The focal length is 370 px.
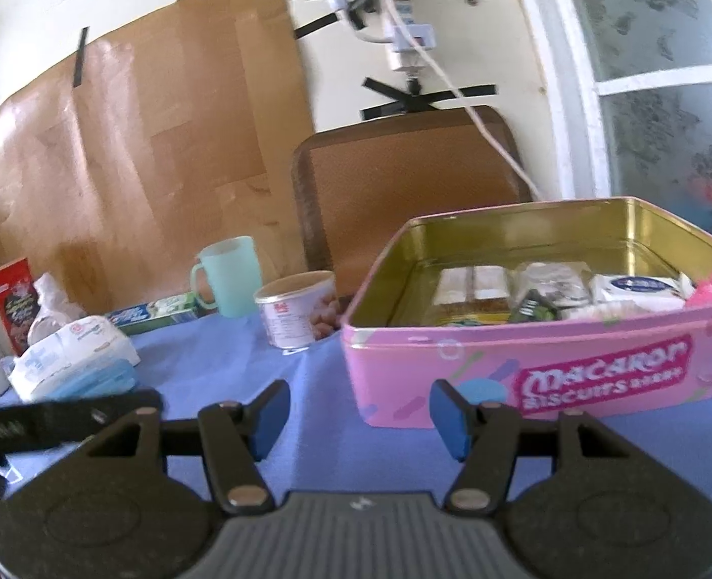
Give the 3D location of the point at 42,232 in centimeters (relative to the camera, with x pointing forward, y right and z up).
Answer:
(53.5, -60.9, 11.5)

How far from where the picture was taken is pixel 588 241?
0.405 metres

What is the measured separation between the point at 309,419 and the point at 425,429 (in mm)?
75

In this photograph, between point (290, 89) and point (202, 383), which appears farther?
point (290, 89)

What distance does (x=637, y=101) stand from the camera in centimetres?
37.8

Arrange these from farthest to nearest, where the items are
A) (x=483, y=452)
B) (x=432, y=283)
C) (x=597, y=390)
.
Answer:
(x=432, y=283) → (x=597, y=390) → (x=483, y=452)

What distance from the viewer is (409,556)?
4.2cm

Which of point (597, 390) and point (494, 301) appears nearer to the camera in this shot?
point (597, 390)

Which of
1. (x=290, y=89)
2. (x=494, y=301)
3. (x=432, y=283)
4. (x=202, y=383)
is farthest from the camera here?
(x=290, y=89)

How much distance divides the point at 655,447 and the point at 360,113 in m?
0.553

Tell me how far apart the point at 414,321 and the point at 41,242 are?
71.3 cm

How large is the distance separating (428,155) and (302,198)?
198mm

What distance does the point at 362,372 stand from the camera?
207 mm

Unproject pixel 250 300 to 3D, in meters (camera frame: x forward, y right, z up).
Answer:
(0.514, -0.148, -0.014)

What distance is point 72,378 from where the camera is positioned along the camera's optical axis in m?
0.302

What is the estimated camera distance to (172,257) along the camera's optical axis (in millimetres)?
580

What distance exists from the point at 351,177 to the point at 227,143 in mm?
204

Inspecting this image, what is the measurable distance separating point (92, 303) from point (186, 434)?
0.688m

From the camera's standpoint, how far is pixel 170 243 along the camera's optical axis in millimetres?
573

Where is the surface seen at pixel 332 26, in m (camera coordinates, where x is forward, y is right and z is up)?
(0.489, -0.038, 0.416)

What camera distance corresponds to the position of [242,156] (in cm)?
54.0

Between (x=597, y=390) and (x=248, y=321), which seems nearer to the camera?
(x=597, y=390)

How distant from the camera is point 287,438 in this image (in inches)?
8.63
